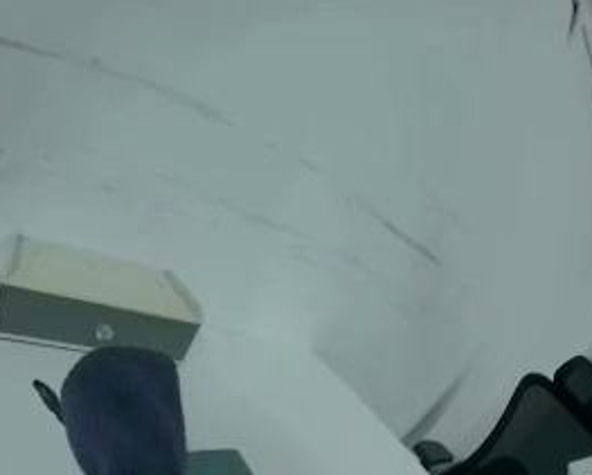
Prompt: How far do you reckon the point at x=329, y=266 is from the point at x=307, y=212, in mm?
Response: About 130 mm.

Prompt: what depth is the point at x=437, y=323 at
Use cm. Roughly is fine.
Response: About 105 cm.

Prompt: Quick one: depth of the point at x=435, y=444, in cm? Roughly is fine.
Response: About 101 cm.

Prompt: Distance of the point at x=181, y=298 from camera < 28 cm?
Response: No.

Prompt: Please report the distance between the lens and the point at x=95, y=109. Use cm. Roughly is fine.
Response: About 36 cm.

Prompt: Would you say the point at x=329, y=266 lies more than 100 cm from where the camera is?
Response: No.

